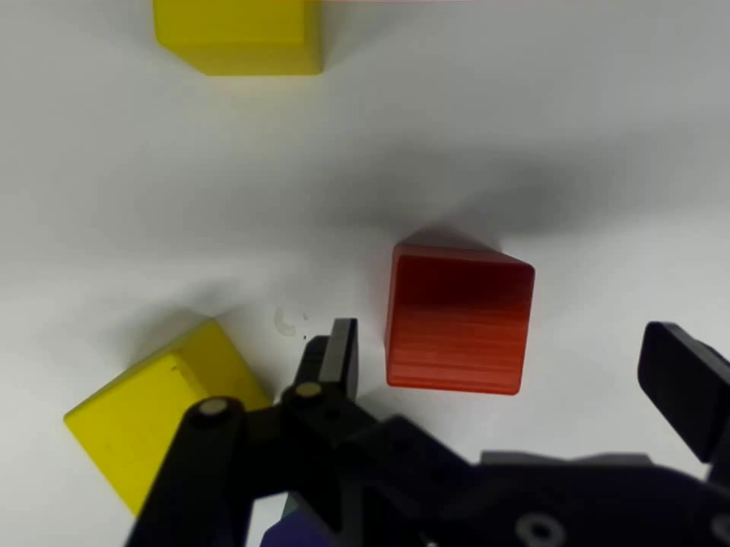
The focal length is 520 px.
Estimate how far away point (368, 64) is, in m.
0.221
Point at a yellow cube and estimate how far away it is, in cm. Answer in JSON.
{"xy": [132, 417], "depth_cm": 18.8}
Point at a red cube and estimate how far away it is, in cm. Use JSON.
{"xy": [459, 327], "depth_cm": 18.8}
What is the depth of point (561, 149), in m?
0.228
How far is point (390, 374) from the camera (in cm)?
19.0
